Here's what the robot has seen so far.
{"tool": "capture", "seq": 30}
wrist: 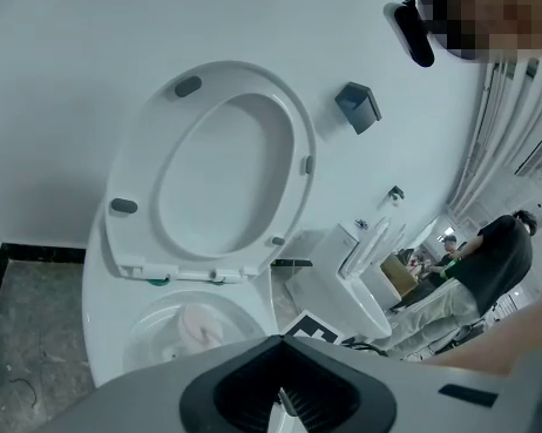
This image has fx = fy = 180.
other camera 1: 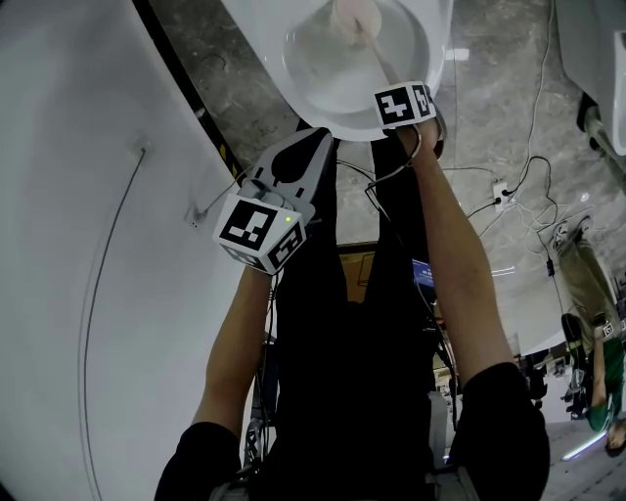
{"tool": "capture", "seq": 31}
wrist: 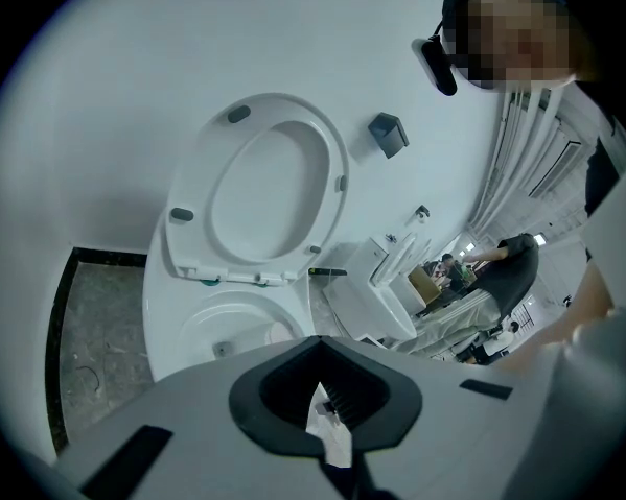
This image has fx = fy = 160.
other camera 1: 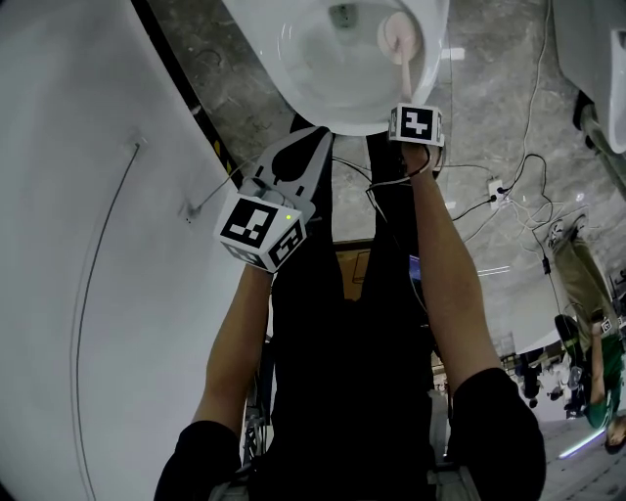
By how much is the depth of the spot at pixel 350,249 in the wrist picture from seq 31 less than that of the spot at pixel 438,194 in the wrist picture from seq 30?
0.872 m.
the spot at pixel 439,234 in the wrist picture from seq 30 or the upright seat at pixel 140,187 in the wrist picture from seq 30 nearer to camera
The upright seat at pixel 140,187 in the wrist picture from seq 30.
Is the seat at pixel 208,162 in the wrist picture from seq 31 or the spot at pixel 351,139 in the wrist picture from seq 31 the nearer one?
The seat at pixel 208,162 in the wrist picture from seq 31.
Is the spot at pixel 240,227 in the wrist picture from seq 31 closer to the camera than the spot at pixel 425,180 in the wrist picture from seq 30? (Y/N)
Y.
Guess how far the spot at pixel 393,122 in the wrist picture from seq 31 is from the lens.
Roughly 0.498 m.
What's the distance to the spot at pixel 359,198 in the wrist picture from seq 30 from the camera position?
Roughly 1.178 m.
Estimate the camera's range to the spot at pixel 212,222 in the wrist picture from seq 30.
Roughly 0.349 m.
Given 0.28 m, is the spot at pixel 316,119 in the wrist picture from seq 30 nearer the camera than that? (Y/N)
N.
